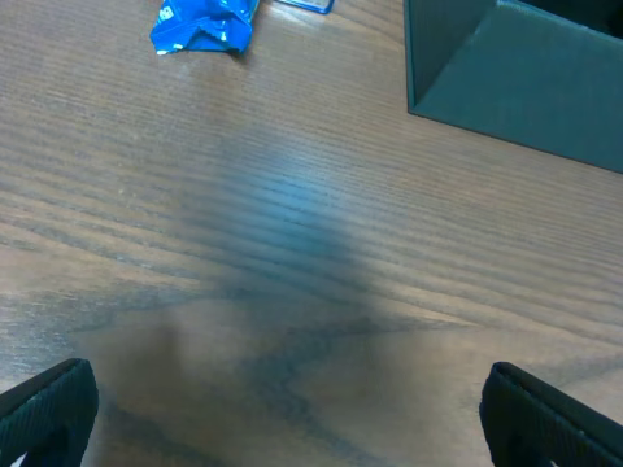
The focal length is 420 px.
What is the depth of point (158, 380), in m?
0.162
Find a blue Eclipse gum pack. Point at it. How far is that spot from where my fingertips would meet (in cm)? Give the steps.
Where the fingertips would meet: at (281, 383), depth ≈ 9.5 cm
Blue Eclipse gum pack: at (200, 25), depth ≈ 22.8 cm
Ahead = object depth − fingertip depth = 22.8 − 9.5 = 13.3 cm
Right of the fingertips ≈ -4.5 cm
Down from the fingertips ≈ -14.7 cm
Distance = √(ahead² + right² + down²) = √(13.3² + (-4.5)² + (-14.7)²) = 20.3 cm
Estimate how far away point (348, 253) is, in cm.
20.5
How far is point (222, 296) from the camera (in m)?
0.181
